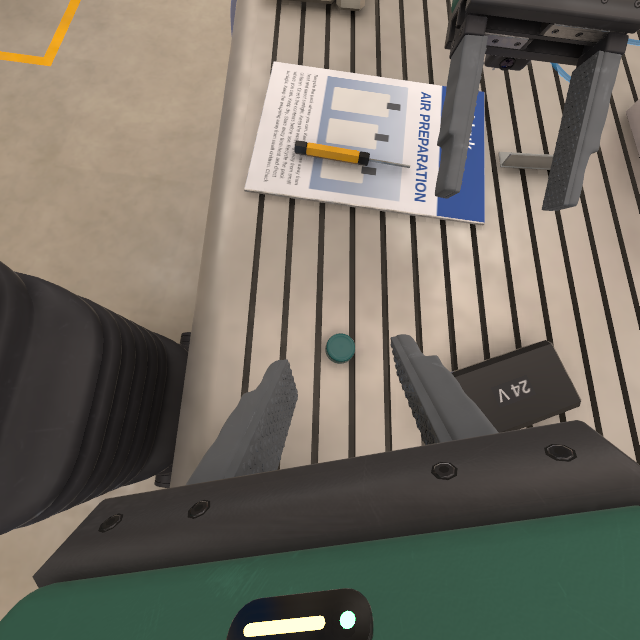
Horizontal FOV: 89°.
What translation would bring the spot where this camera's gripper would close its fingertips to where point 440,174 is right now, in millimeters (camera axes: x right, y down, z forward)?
(76, -134, 56)

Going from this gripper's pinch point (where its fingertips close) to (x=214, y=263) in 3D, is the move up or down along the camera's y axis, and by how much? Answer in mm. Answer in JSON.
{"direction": "up", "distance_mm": 92}

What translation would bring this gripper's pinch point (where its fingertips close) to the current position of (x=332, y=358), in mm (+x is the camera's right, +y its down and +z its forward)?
(0, 13, 153)

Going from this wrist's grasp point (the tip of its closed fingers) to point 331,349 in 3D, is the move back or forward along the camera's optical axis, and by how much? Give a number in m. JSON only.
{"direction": "forward", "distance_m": 0.154}

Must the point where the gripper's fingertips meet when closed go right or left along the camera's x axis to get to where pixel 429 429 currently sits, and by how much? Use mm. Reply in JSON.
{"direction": "right", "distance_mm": 20}

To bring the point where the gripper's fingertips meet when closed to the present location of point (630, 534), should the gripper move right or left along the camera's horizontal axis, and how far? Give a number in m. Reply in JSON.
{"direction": "right", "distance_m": 0.028}

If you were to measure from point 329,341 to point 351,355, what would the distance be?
1.07 inches

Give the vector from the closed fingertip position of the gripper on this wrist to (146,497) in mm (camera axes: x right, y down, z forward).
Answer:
(-53, 15, -108)

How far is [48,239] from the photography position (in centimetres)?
129.2

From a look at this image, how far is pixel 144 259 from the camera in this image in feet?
4.222

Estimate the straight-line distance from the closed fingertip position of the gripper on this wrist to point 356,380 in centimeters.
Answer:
16.6

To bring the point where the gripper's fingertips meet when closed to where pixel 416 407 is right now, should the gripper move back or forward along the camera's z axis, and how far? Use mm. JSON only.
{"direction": "back", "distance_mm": 65}

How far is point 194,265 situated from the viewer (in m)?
1.289

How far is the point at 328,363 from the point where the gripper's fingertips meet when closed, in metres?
0.164

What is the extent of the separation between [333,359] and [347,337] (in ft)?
0.090

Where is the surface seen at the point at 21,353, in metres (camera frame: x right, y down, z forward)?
(-0.333, 0.037, 0.361)

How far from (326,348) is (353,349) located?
0.093 feet

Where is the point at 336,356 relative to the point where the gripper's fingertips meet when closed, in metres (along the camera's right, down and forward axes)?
(0.004, 0.011, 0.153)

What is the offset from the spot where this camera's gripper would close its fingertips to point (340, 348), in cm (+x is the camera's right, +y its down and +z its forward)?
(0.9, 0.3, 15.5)

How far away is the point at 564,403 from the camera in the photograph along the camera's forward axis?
1.030 ft
